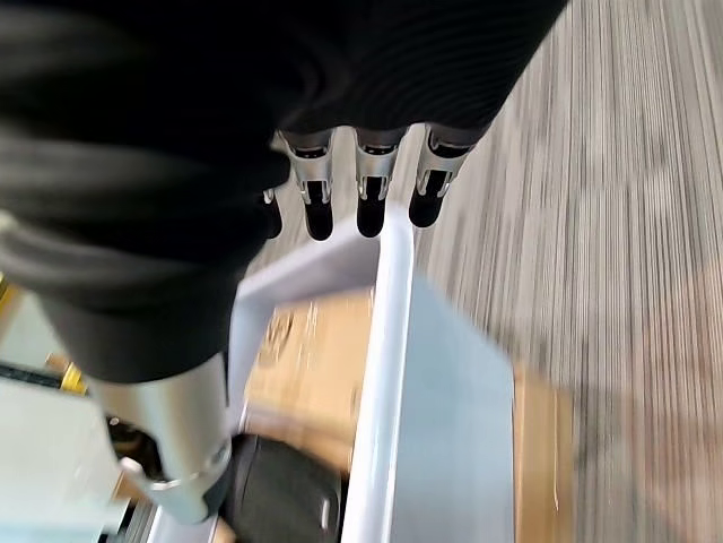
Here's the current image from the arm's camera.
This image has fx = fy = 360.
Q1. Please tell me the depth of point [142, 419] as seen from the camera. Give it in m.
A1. Its depth is about 0.075 meters.

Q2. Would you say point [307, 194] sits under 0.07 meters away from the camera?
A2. No

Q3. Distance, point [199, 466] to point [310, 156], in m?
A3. Approximately 0.106 meters.

